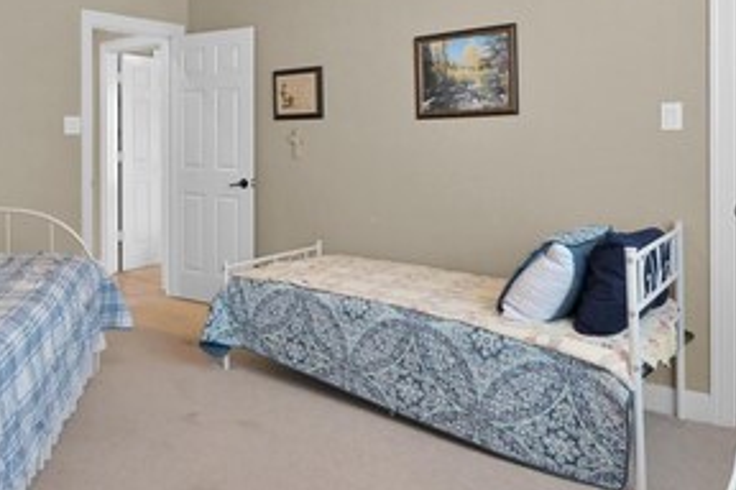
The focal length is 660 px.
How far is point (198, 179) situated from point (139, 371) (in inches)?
65.4

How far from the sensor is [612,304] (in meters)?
2.58

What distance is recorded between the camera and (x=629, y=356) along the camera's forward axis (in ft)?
8.16

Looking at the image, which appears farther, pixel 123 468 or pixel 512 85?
pixel 512 85

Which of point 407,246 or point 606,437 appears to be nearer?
point 606,437

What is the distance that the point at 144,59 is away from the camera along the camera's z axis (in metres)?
5.58

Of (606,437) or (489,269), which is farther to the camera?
(489,269)

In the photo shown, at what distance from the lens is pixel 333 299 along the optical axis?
301 cm

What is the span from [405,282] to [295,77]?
63.2 inches

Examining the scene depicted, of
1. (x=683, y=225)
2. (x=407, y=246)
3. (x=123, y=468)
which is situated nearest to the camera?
(x=123, y=468)

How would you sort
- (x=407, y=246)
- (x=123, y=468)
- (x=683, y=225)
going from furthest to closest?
(x=407, y=246) → (x=683, y=225) → (x=123, y=468)

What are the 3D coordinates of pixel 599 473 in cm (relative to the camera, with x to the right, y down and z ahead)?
(72, 72, 256)

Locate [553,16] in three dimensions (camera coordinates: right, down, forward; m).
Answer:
(0.84, -1.11, 3.25)

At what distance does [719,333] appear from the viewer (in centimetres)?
312

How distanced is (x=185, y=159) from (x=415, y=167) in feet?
5.75

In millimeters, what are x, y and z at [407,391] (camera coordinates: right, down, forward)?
(118, 563, 2863)

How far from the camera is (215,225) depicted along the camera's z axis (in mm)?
4533

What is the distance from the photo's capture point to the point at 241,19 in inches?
168

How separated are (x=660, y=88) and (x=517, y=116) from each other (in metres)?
0.61

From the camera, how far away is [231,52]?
430cm

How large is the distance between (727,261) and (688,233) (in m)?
0.16

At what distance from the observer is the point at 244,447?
2622 millimetres

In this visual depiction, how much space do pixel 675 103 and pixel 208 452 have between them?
2391 millimetres
